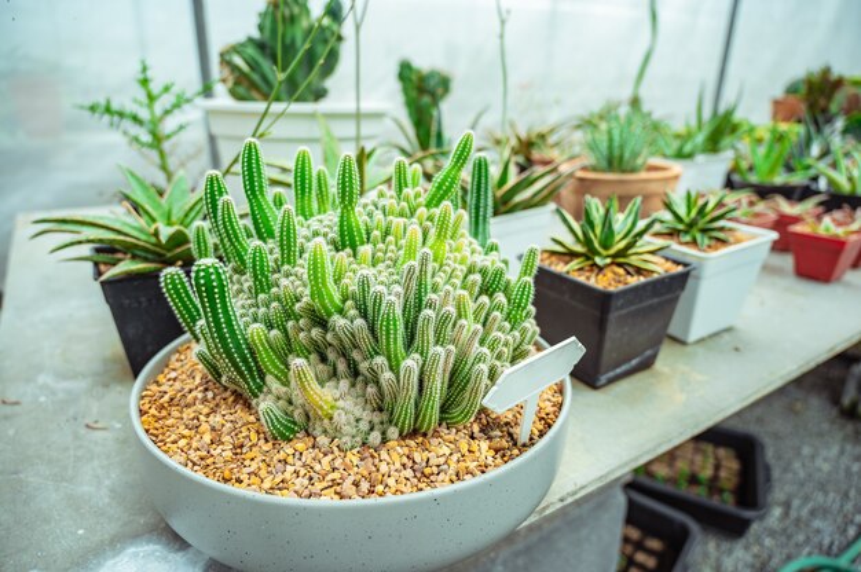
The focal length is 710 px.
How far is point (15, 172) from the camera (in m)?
1.053
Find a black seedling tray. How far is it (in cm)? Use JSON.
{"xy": [714, 508], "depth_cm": 99.8}
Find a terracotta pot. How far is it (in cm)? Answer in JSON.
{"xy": [622, 187], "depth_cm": 81.3}
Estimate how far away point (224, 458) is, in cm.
44.0
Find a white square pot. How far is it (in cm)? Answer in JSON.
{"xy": [289, 125], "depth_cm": 75.6}
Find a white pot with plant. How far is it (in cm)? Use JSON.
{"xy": [710, 260], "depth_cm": 65.1}
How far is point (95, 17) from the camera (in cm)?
100.6
